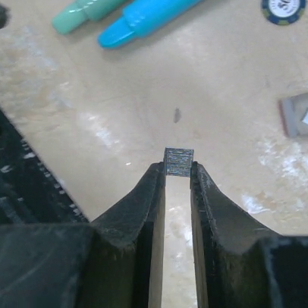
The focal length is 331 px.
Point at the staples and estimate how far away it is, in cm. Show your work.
Location: (179, 159)
Edges: (164, 161), (191, 163)
Size in pixels = sqrt((191 - 164)^2 + (163 - 161)^2) = 27 px
Actual size: about 1.2 cm
Distance = focal length * actual size / size in pixels = 331 * 1.2 / 27 = 14.7 cm
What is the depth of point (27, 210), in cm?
34.7
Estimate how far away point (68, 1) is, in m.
0.336
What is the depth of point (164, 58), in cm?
32.3
